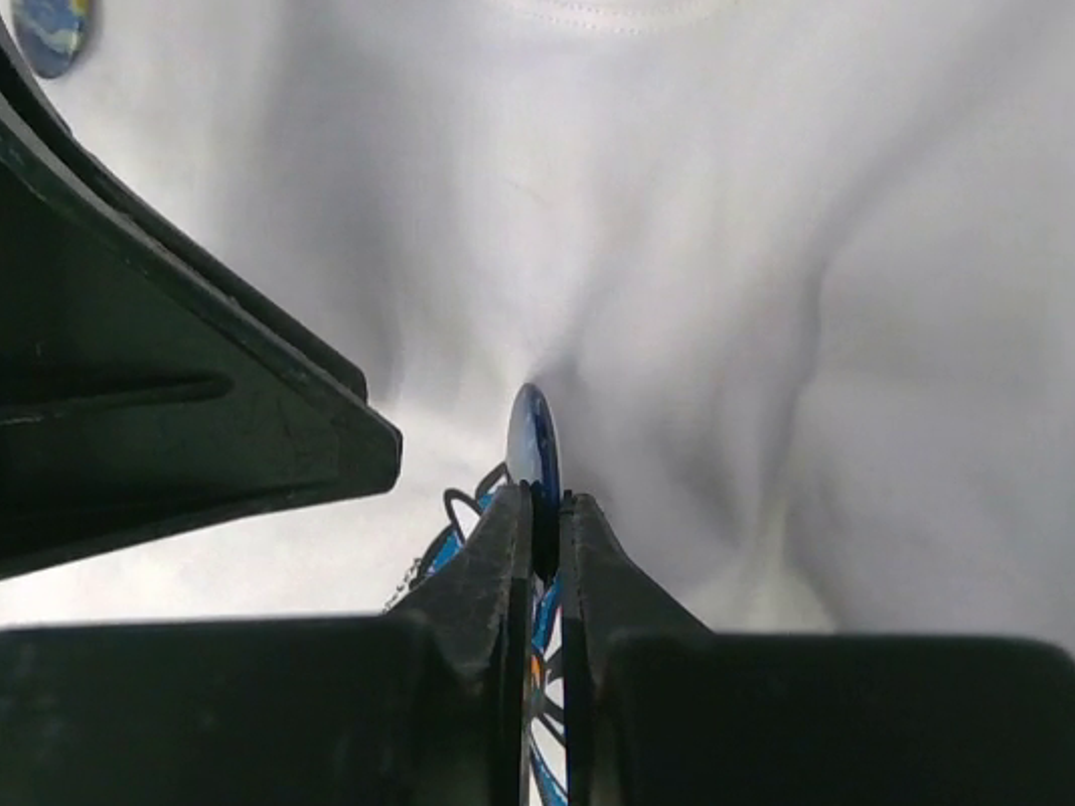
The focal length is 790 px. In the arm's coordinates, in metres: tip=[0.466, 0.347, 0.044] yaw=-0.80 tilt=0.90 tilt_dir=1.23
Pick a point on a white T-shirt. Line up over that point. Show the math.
White T-shirt: pixel (830, 218)
Spot straight below the gripper: (551, 509)
Gap right in the picture ≈ 0.047 m
Gap up in the picture ≈ 0.052 m
Picture right, in the arm's axes = (cos(yaw), sin(yaw)) = (cos(-0.80), sin(-0.80)) = (0.697, -0.717)
Picture up, in the arm's axes = (-sin(yaw), cos(yaw)) = (0.717, 0.697)
Move = gap right * picture right + gap up * picture up = 0.047 * (0.697, -0.717) + 0.052 * (0.717, 0.697) = (0.070, 0.003) m
Goal = tip + move = (0.466, 0.347) + (0.070, 0.003) = (0.536, 0.350) m
Distance to move = sqrt(0.070^2 + 0.003^2) = 0.070 m
Lined up to begin with (within 0.02 m)? 0.070 >= 0.02, so no
